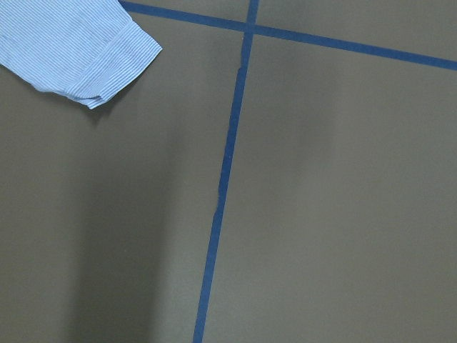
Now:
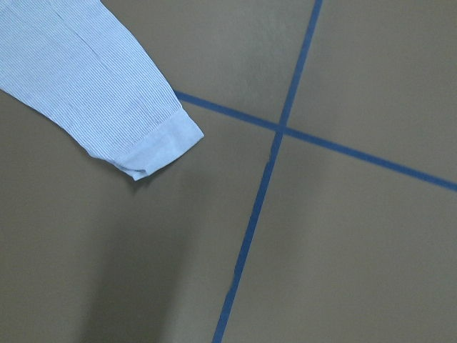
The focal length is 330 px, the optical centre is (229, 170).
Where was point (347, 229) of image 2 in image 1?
[336, 131]
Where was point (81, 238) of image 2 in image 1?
[46, 181]
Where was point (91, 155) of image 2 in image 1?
[37, 89]
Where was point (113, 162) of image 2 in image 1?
[63, 93]
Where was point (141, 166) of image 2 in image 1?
[95, 93]
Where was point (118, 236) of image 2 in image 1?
[87, 174]
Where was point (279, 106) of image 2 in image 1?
[244, 1]
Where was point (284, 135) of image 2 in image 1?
[254, 35]
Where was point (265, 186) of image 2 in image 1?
[239, 96]
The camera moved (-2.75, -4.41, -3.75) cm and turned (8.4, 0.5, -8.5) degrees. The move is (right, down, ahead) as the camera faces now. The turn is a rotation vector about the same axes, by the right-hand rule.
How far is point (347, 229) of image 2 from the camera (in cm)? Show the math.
Match in image 1: (336, 131)
Lens distortion: small
Corrected for the turn = (336, 131) rotated by (-8.4, -0.5, 8.5) degrees = (333, 195)
Parallax in y = 195 - 229 = -34 px
Pixels from centre = 195 - 170 = 25 px
Depth = (focal length * move down - pixels from centre * move ahead) / parallax = (330 * (-4.41) - 25 * (-3.75)) / (-34) = (-1455.3 - (-93.75)) / (-34) = -1361.55 / (-34) = 40.0 cm
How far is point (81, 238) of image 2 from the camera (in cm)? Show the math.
Match in image 1: (46, 181)
Lens distortion: small
Corrected for the turn = (46, 181) rotated by (-8.4, -0.5, 8.5) degrees = (37, 202)
Parallax in x = 37 - 81 = -44 px
Pixels from centre = 37 - 229 = -192 px
Depth = (focal length * move right - pixels from centre * move ahead) / parallax = (330 * (-2.75) - (-192) * (-3.75)) / (-44) = (-907.5 - 720) / (-44) = -1627.5 / (-44) = 37.0 cm
